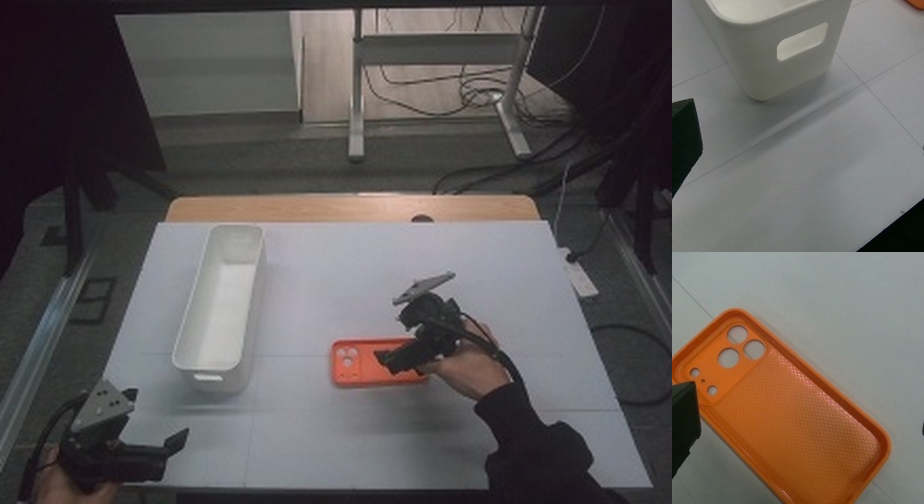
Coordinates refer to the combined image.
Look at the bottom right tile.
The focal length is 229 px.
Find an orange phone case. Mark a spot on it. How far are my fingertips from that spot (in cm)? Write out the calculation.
Where the fingertips would meet: pixel (807, 391), depth ~ 11.2 cm
Orange phone case: pixel (777, 420), depth ~ 15.8 cm
Forward = object depth - fingertip depth = 15.8 - 11.2 = 4.6 cm
Right of the fingertips ~ -1.7 cm
Down from the fingertips ~ 2.3 cm
Total distance = sqrt(forward**2 + right**2 + down**2) = sqrt(4.6**2 + (-1.7)**2 + 2.3**2) = 5.4 cm
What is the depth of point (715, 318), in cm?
17.6
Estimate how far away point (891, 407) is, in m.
0.16
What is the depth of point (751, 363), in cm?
17.2
